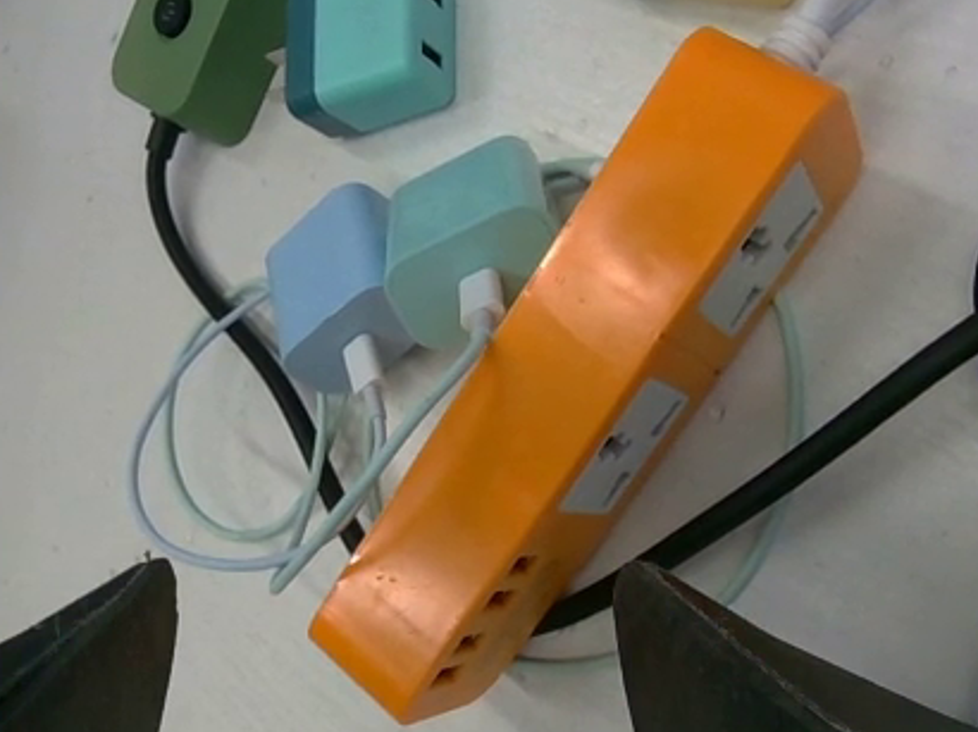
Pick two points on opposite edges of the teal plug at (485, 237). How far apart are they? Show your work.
Physical size ~ 4.1 cm
Endpoints: (386, 287), (549, 206)
Size in the image = sqrt((549 - 386)**2 + (287 - 206)**2) = 182 px
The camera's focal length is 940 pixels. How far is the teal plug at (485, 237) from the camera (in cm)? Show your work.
Distance = focal length * physical size / size in the image = 940 * 4.1 / 182 = 21.2 cm
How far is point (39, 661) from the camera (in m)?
0.101
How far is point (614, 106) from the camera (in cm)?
24.3
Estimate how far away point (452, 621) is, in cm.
19.8
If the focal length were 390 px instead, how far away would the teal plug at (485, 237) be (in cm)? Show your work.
Distance = focal length * physical size / size in the image = 390 * 4.1 / 182 = 8.8 cm
